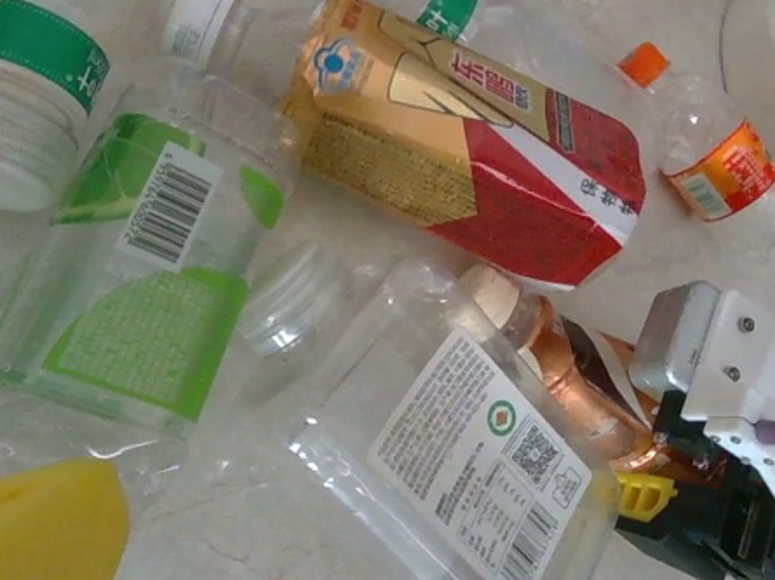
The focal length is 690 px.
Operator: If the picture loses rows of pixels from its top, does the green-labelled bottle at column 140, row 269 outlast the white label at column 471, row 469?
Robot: no
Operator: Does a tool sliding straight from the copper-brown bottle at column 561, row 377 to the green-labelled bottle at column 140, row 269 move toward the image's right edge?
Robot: no
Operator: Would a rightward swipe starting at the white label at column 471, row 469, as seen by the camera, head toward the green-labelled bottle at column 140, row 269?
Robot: no
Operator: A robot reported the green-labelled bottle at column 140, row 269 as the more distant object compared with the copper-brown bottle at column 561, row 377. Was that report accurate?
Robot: no
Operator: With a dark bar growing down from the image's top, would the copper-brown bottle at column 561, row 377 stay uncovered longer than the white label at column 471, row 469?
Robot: no
